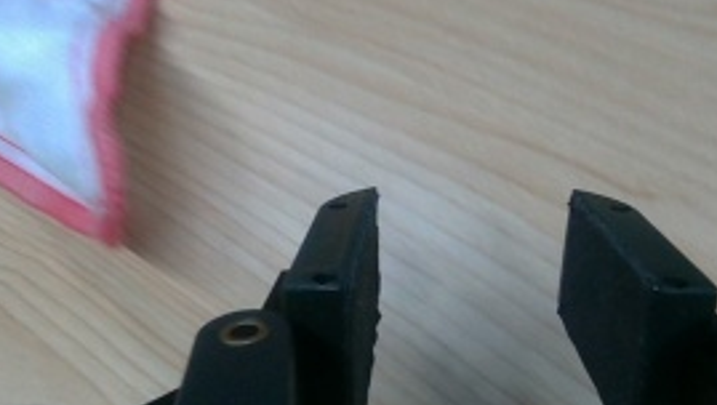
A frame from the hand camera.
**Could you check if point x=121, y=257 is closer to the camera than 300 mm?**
yes

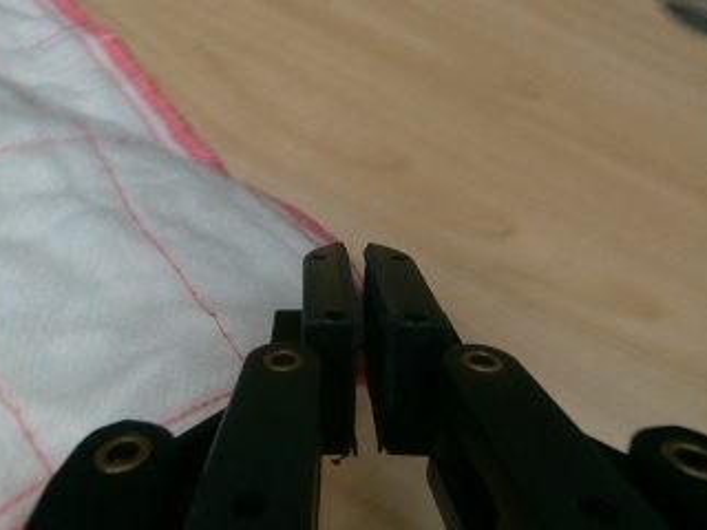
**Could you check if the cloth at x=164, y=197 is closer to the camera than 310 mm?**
yes

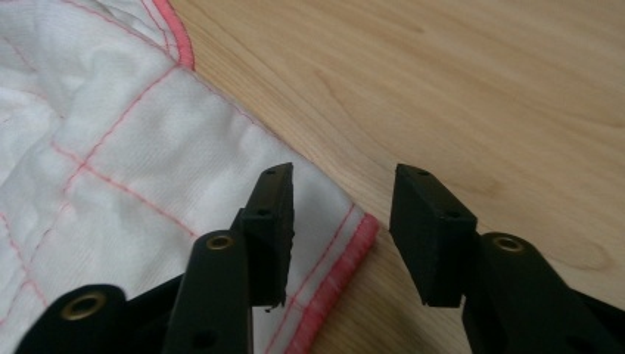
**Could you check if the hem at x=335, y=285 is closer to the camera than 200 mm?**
yes

